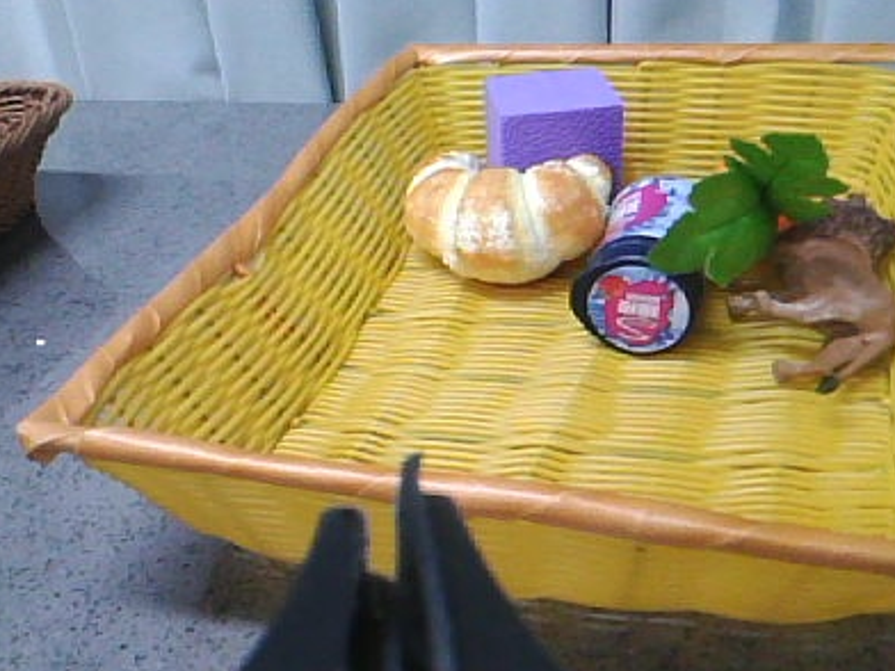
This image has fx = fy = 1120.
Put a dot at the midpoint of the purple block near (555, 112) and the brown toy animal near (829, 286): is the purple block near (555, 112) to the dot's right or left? left
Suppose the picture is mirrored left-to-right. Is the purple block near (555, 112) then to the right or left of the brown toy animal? right
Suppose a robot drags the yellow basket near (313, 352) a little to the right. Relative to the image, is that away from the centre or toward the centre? toward the centre
